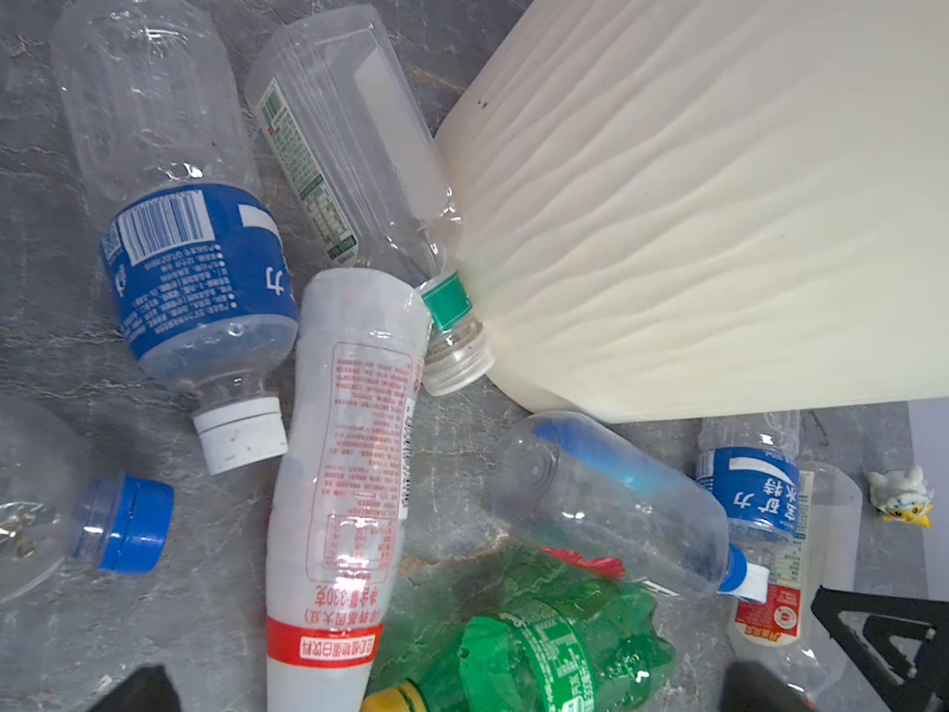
the white cap at (x=240, y=429) max extent: 1 in.
depth to the white cap at (x=240, y=429): 8 in.
